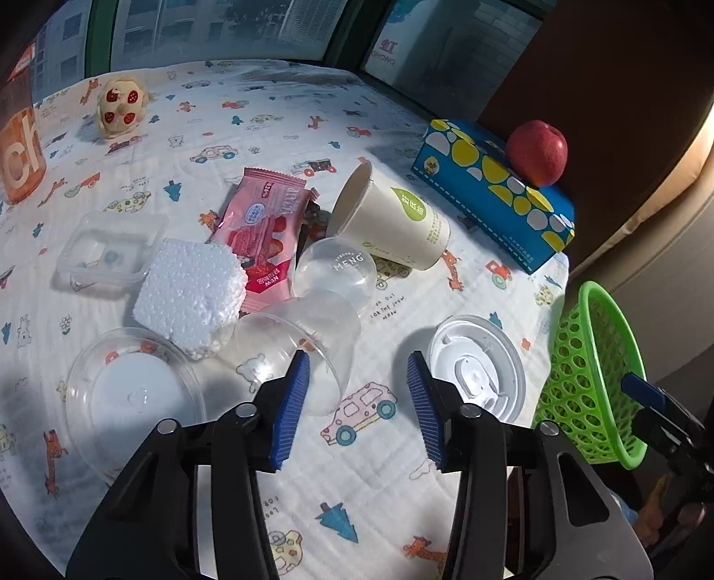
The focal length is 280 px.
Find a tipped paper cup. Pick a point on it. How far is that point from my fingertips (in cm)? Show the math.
Where the fingertips would meet: at (358, 360), depth: about 13.1 cm
Tipped paper cup: at (393, 223), depth: about 18.5 cm
Forward = object depth - fingertip depth = 18.5 - 13.1 = 5.4 cm
Right of the fingertips: about 2.4 cm
Down from the fingertips: about -8.0 cm
Distance = sqrt(forward^2 + right^2 + down^2) = sqrt(5.4^2 + 2.4^2 + (-8.0)^2) = 9.9 cm
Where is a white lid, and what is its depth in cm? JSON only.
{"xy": [475, 368], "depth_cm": 20.0}
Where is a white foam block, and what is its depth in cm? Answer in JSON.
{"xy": [192, 294], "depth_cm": 13.2}
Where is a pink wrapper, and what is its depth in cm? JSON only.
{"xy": [263, 232], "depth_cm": 19.3}
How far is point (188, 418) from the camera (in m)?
0.120
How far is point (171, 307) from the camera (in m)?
0.127
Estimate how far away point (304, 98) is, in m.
0.395
